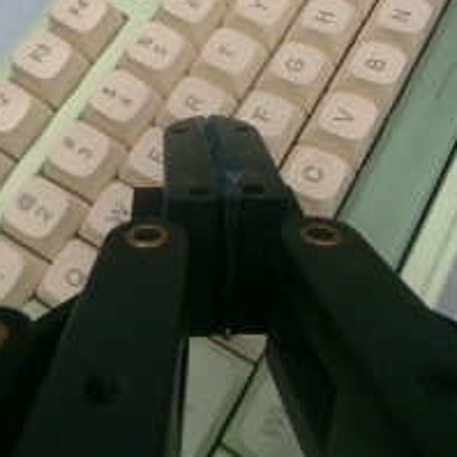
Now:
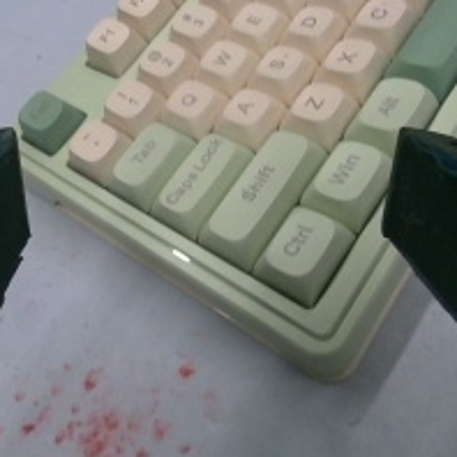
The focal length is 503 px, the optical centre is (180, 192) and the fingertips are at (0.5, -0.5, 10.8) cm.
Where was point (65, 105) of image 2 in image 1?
out of view
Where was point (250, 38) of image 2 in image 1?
[149, 181]
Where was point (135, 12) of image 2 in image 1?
out of view
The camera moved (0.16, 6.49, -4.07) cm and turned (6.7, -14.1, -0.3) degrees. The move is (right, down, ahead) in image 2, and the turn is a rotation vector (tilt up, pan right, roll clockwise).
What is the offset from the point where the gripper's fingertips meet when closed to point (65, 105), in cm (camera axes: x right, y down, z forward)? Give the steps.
In image 1: out of view, so can't triangulate
Depth by eye ≈ 17.6 cm
Right of the camera = (x - centre x) * depth / focal length = (65 - 180) * 17.6 / 503 = -4.0 cm
Down from the camera = (y - centre y) * depth / focal length = (105 - 192) * 17.6 / 503 = -3.0 cm
Offset = (right, down, depth) - fingertips = (-4.0, -3.0, 17.6) - (0.5, -0.5, 10.8) = (-4.5, -2.5, 6.8) cm
Would the fingertips close on that exact spot? no
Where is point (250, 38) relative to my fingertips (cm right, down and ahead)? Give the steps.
In image 1: (149, 181)
Lens distortion: small
Corrected for the turn = (149, 181) rotated by (-6.7, 14.1, 0.3) degrees = (274, 241)
Shift in y = 241 - 38 = 203 px
Pixels from centre = 241 - 192 = 49 px
Depth = (focal length * move down - pixels from centre * move ahead) / shift = (503 * 6.49 - 49 * (-4.07)) / 203 = (3264.47 - (-199.43)) / 203 = 3463.9 / 203 = 17.1 cm
Right of the camera = (x - centre x) * depth / focal length = (250 - 180) * 17.1 / 503 = 2.4 cm
Down from the camera = (y - centre y) * depth / focal length = (38 - 192) * 17.1 / 503 = -5.2 cm
Offset = (right, down, depth) - fingertips = (2.4, -5.2, 17.1) - (0.5, -0.5, 10.8) = (1.9, -4.7, 6.3) cm
Would the fingertips close on that exact spot? no
